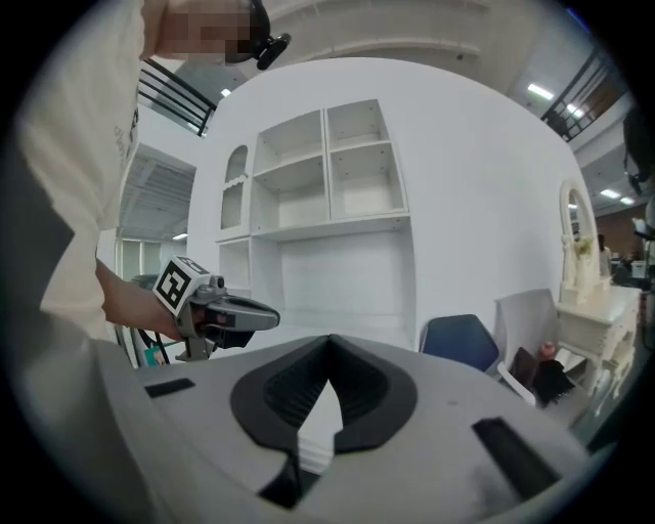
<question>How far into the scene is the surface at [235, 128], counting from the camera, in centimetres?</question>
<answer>124 centimetres.</answer>
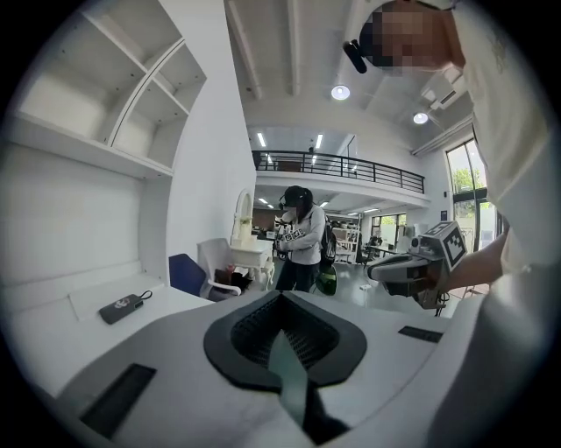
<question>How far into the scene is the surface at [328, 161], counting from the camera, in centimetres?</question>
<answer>431 centimetres.</answer>
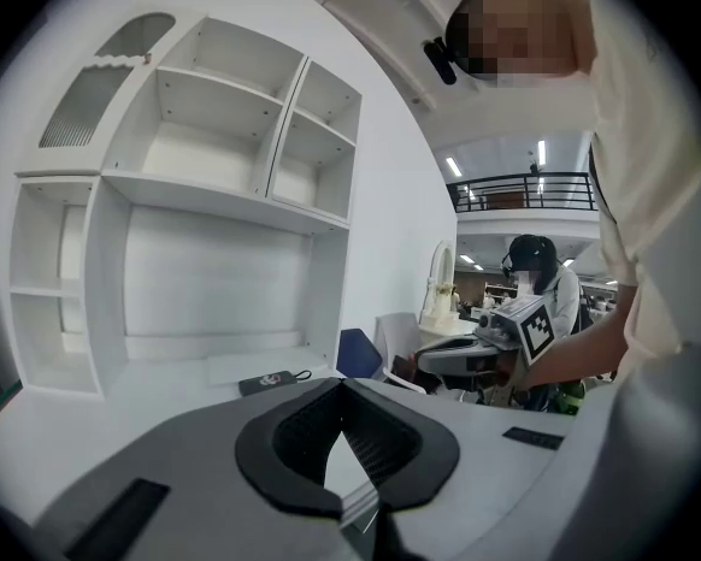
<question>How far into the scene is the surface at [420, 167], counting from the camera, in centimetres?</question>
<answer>145 centimetres.</answer>
